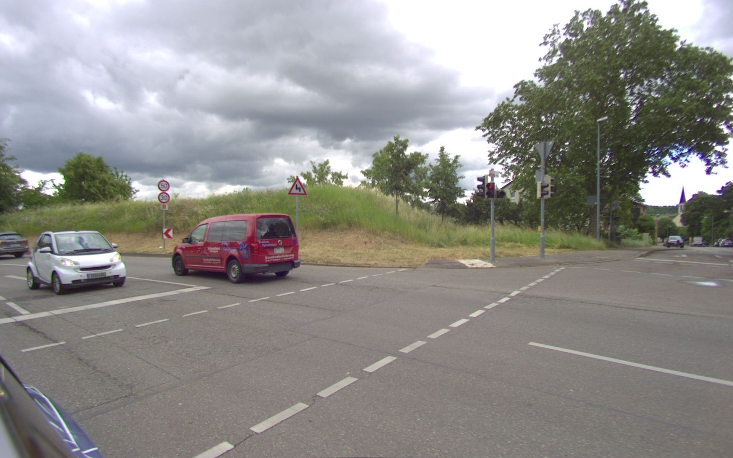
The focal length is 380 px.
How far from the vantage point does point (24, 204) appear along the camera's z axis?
117ft

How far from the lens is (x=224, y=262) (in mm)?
10266

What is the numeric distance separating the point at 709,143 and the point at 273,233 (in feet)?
112

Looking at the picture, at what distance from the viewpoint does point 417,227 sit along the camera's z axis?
851 inches

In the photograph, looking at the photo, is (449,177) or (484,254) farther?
(449,177)

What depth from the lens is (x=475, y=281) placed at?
9.53m

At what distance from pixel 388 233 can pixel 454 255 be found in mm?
4397

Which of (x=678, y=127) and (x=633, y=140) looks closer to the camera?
(x=678, y=127)

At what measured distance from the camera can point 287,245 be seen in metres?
9.27

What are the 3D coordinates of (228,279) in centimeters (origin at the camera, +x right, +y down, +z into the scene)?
(-374, 141, 1072)

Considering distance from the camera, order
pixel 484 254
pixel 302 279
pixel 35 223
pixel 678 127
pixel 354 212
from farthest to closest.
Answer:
pixel 35 223
pixel 678 127
pixel 354 212
pixel 484 254
pixel 302 279

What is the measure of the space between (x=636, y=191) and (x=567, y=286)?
3200 cm

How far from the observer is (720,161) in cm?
2565

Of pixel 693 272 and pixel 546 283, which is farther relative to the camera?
pixel 693 272

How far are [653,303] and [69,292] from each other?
12306mm

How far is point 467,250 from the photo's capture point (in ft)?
57.0

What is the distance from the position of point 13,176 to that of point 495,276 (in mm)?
46948

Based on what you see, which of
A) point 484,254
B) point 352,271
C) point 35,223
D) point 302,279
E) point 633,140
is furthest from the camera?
point 35,223

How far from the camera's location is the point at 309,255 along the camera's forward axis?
385 inches

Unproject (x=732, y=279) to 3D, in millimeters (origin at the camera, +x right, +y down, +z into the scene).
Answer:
(9209, 1250, 9443)

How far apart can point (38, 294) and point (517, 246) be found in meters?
17.5

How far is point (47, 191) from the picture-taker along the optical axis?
118 ft

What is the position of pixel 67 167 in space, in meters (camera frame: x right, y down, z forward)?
(-29.73, -5.89, 38.55)
